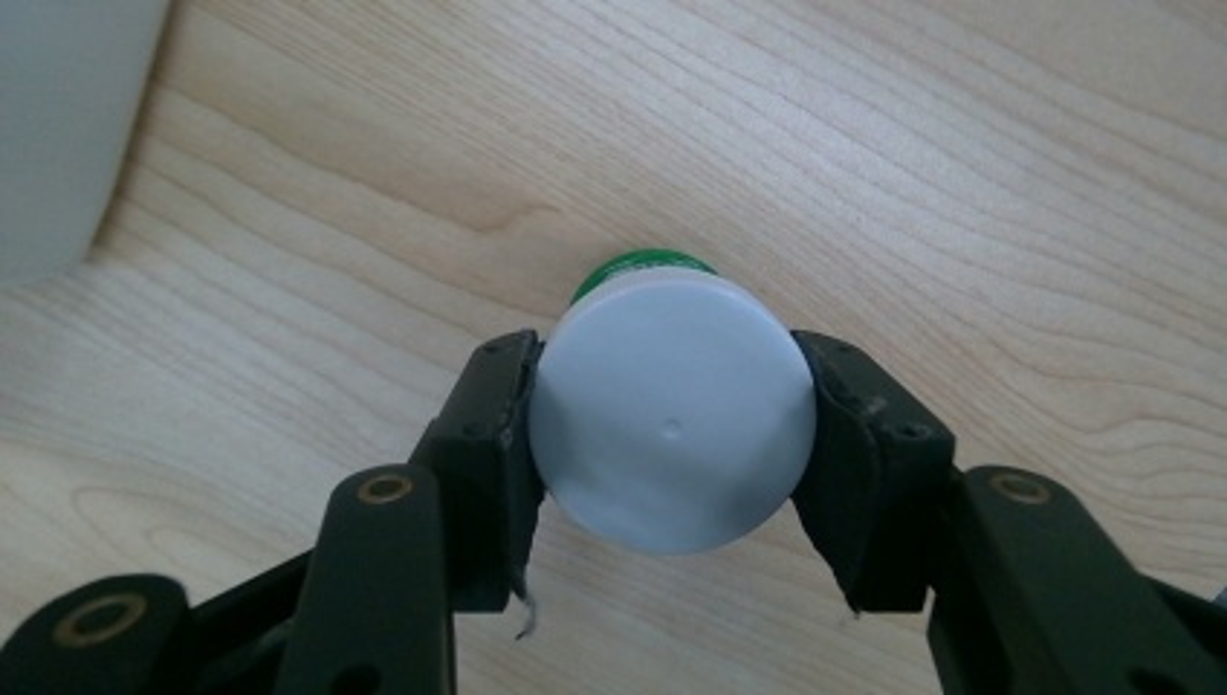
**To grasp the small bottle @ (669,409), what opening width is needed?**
My estimate is 0.039 metres.

